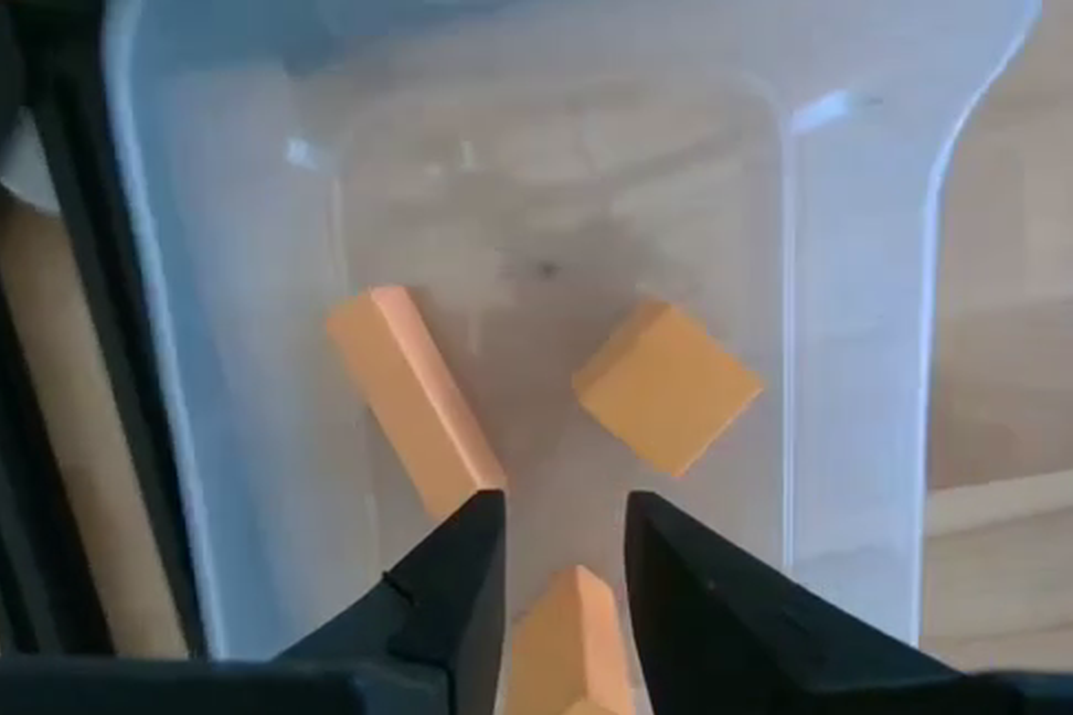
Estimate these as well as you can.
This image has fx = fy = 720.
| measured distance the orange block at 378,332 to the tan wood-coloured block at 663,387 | 7.1cm |
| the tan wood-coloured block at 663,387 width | 3.4cm |
